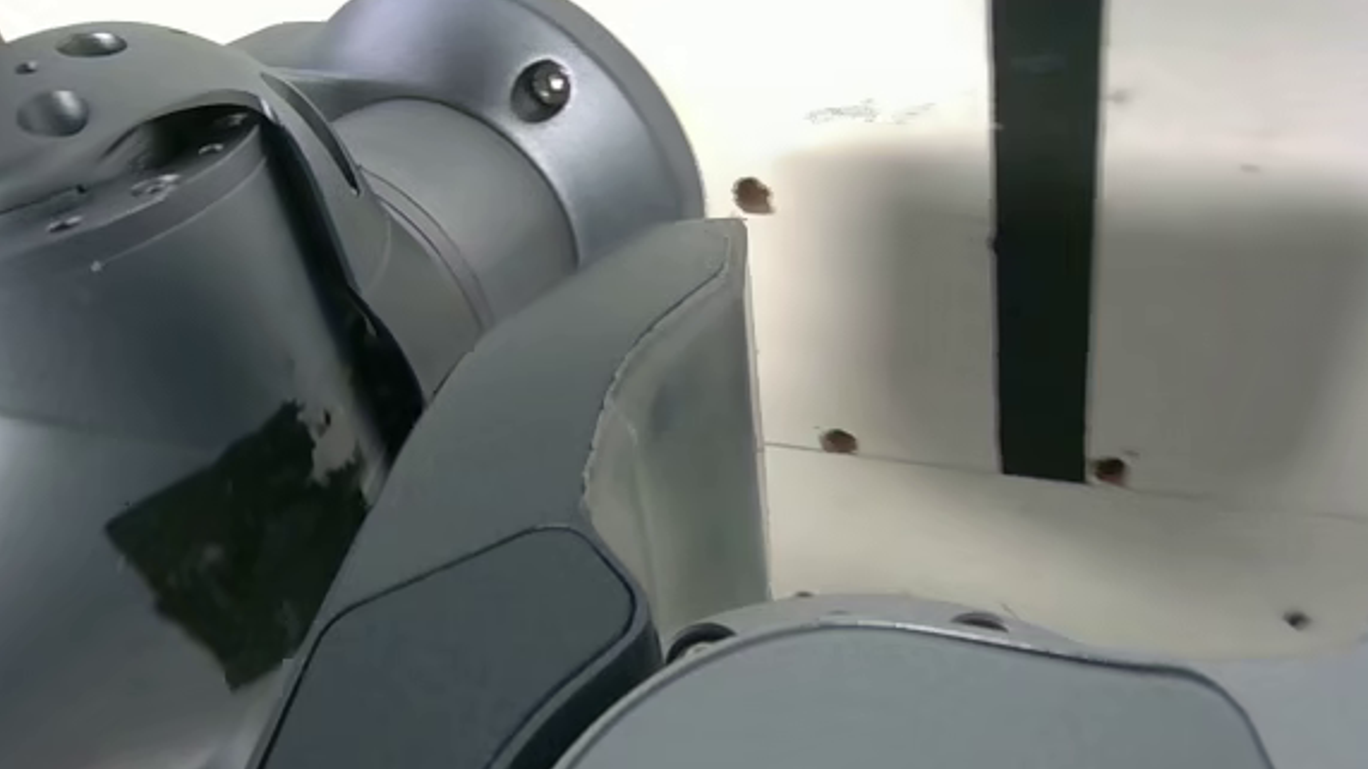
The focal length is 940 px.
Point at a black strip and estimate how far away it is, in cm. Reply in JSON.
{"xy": [1043, 125], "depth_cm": 17.8}
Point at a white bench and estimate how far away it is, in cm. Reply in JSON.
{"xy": [875, 5], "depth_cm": 17.6}
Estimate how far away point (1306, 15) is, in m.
0.153
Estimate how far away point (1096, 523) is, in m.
0.226
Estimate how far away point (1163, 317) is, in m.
0.190
